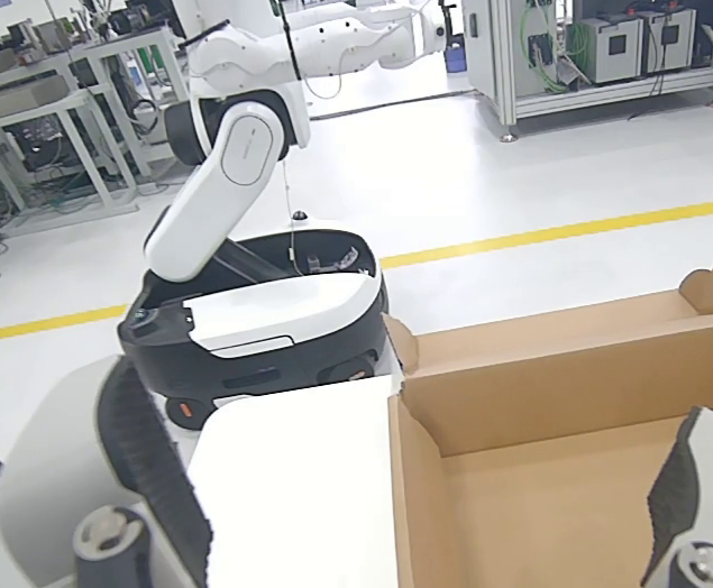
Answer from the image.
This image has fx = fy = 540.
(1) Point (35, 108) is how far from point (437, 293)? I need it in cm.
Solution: It's about 273.4 centimetres.
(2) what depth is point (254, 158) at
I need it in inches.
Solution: About 51.7 inches.
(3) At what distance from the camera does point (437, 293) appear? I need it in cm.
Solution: The camera is 192.1 centimetres from point (437, 293).
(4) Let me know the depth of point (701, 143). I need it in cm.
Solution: Around 250.1 centimetres.
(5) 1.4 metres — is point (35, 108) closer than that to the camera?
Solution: No
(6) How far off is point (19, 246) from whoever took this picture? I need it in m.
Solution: I'd say 3.329 metres.
